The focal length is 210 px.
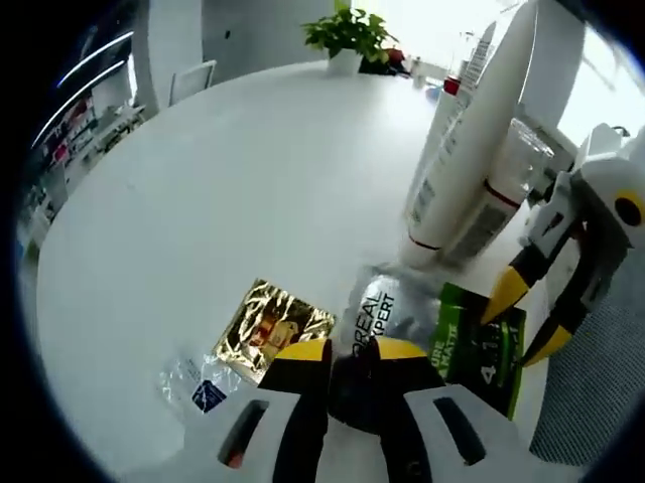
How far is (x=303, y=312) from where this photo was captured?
0.435 feet

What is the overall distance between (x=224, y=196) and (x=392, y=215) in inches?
6.63

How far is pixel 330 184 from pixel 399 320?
0.472ft

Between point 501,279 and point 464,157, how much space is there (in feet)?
0.301

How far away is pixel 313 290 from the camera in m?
0.143

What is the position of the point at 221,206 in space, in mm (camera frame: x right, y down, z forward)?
(-119, -40, 182)

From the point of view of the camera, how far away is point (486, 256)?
0.171m

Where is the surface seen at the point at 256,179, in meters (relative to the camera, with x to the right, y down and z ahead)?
(-0.093, -0.073, 0.208)

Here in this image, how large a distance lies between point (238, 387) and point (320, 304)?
0.079 meters

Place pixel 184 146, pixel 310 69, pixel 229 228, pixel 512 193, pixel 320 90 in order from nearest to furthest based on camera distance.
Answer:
pixel 512 193, pixel 229 228, pixel 184 146, pixel 320 90, pixel 310 69

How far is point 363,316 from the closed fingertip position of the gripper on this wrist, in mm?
19

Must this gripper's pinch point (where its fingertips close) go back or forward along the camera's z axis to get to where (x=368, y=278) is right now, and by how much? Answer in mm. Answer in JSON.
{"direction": "forward", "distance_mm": 26}

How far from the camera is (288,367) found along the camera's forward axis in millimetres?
75

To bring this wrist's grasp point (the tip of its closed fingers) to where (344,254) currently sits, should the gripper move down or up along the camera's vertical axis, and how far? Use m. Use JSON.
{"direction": "up", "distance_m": 0.046}

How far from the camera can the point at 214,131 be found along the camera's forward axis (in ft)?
0.953

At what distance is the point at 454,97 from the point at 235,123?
1.206 ft

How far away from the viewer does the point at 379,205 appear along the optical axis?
19.5cm

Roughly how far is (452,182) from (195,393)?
0.642 feet

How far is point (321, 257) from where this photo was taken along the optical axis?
159mm

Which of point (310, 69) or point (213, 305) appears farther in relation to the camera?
point (310, 69)

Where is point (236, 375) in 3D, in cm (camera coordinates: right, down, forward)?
(-6.6, 8.0, 10.3)

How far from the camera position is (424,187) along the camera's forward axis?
0.110m

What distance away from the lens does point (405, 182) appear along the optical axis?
0.727 feet

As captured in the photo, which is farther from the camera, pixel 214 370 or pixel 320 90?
pixel 320 90

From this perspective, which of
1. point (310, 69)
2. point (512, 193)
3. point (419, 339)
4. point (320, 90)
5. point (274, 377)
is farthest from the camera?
point (310, 69)

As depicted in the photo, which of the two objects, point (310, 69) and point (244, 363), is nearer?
point (244, 363)

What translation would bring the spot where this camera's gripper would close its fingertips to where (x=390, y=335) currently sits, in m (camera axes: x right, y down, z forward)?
(0.033, 0.007, 0.004)
